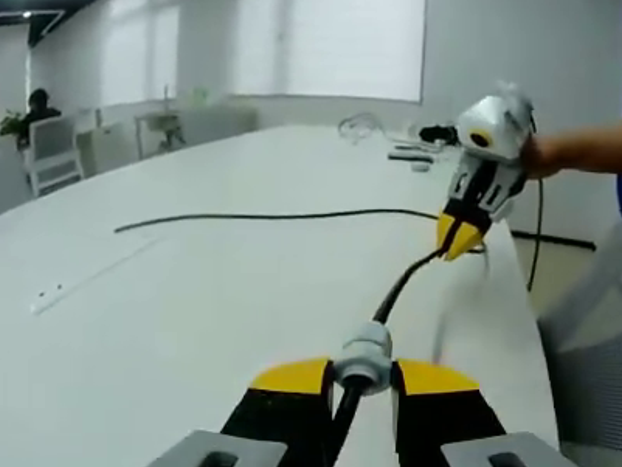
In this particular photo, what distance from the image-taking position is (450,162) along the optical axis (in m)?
1.119

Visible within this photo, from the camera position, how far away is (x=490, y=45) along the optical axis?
1.787 metres

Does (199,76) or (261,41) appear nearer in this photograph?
(261,41)

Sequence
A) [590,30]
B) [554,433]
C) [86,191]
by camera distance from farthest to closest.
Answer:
[590,30], [86,191], [554,433]

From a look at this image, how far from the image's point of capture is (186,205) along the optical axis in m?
0.688

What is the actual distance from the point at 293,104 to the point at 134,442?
268.0cm

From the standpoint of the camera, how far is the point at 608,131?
279mm

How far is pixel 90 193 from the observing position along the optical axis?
790 mm

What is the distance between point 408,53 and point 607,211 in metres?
2.008

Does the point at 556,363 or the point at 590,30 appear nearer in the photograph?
the point at 556,363

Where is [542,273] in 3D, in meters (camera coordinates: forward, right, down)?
(1.762, 1.500, 0.293)

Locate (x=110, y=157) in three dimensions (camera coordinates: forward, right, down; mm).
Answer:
(3089, -2250, -781)

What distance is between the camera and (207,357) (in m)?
0.299

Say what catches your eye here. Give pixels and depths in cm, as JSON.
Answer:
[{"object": "gland", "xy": [363, 354], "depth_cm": 11.4}]

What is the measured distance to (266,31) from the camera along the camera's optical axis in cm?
243.2

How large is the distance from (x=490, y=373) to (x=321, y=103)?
251.6cm

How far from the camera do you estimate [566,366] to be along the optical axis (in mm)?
239

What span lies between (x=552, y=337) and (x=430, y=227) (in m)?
0.334
